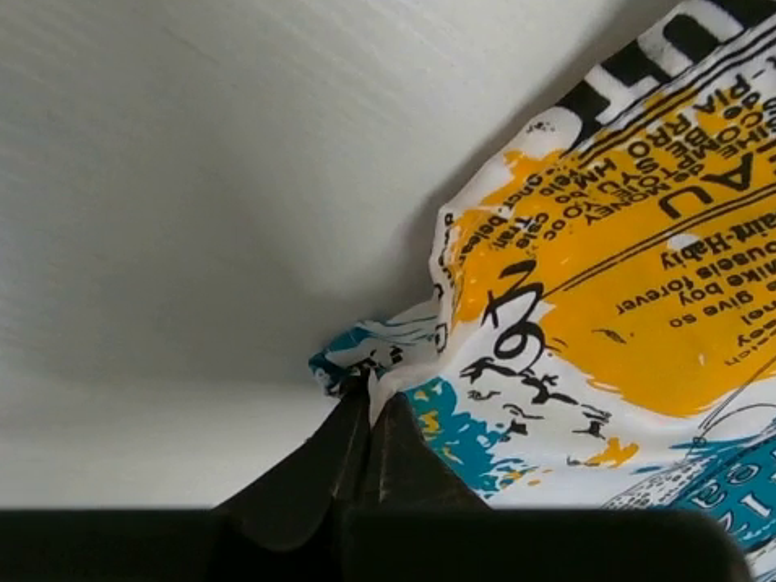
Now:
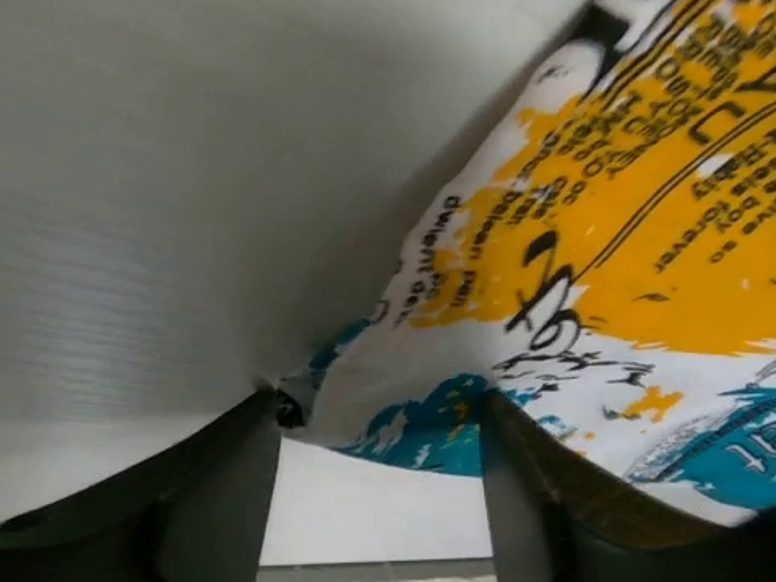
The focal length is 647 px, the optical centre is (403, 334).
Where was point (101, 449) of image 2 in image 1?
hidden
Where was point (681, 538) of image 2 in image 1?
on the gripper
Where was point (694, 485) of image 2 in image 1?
out of view
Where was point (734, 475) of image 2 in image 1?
out of view
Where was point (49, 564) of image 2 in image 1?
on the gripper
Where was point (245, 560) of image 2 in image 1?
on the gripper
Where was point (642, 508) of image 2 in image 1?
on the gripper
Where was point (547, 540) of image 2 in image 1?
on the gripper
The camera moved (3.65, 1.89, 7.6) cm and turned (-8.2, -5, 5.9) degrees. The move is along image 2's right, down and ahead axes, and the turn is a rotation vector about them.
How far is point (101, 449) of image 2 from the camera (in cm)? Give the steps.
In image 1: hidden, so can't triangulate
Depth: about 16.4 cm
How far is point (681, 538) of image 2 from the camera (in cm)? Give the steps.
In image 1: it moves with the camera, so can't triangulate
Depth: about 4.2 cm
